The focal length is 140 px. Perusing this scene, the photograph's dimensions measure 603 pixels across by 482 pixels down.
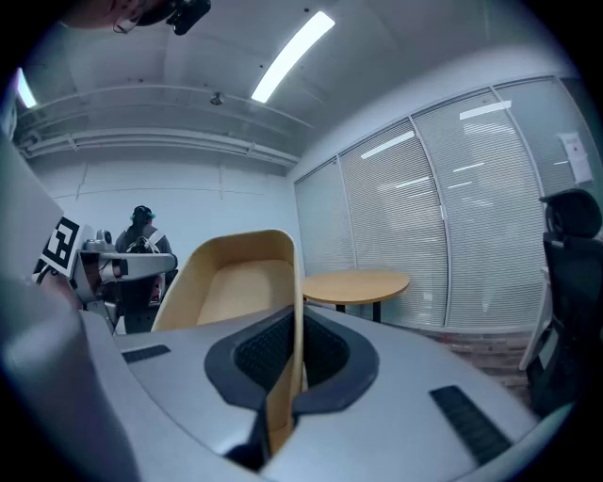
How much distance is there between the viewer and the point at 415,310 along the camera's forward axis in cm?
123.8

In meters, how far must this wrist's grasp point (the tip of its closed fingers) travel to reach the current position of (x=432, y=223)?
1.66

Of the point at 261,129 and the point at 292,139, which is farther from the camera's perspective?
the point at 292,139

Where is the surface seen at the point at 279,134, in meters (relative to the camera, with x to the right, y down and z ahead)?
(-0.469, -2.197, 2.598)

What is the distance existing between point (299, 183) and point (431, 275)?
2.53 meters

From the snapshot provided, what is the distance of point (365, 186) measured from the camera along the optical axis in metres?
1.66

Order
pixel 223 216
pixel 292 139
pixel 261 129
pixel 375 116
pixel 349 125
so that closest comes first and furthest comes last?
pixel 375 116 → pixel 349 125 → pixel 223 216 → pixel 261 129 → pixel 292 139

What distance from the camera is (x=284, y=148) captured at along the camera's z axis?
2.73 metres

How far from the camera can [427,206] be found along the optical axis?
3.726ft

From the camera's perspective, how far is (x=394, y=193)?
139.3 cm

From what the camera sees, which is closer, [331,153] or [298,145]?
[331,153]

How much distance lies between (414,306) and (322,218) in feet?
5.69

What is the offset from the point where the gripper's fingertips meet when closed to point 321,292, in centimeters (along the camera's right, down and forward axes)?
(15.7, 35.1, 90.7)

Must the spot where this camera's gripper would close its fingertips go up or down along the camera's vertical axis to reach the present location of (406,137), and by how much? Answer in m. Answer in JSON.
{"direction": "up", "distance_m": 1.168}

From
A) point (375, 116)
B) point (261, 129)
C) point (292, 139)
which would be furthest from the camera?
point (292, 139)

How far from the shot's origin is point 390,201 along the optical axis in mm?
1437

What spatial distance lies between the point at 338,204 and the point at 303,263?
128.7 cm

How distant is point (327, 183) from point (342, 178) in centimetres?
28.9

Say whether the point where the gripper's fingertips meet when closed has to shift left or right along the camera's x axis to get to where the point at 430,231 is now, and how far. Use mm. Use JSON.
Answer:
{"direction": "right", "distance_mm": 1288}

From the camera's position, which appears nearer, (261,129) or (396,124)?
(396,124)

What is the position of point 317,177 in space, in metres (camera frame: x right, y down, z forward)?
(0.276, -1.023, 2.282)

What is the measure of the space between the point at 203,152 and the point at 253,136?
1.01 metres

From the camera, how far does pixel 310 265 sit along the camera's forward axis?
2563 millimetres

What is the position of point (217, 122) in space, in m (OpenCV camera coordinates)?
(-1.541, -2.108, 1.947)

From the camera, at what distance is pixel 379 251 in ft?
5.20

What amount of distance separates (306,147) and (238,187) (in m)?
1.46

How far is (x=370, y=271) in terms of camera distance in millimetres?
1418
